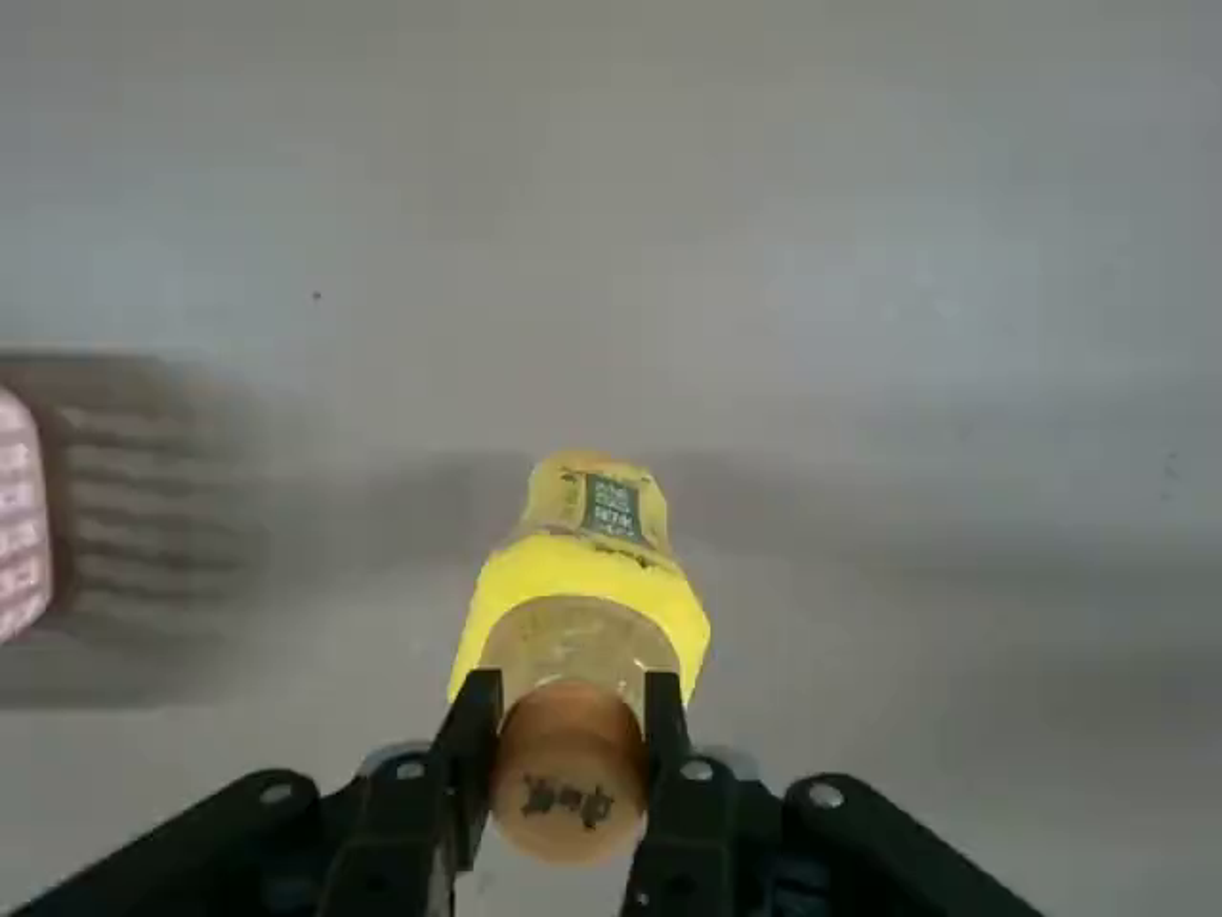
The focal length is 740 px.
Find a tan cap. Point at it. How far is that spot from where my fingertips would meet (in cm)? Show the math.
Where the fingertips would meet: pixel (575, 709), depth ≈ 15.6 cm
Tan cap: pixel (569, 755), depth ≈ 13.3 cm
Ahead = object depth − fingertip depth = 13.3 − 15.6 = -2.3 cm
Right of the fingertips ≈ 0.0 cm
Down from the fingertips ≈ 0.1 cm
Straight-line distance = √(ahead² + right² + down²) = √((-2.3)² + 0.0² + 0.1²) = 2.3 cm
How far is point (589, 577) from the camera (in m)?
0.183
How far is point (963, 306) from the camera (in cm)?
47.0
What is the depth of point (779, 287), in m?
0.459
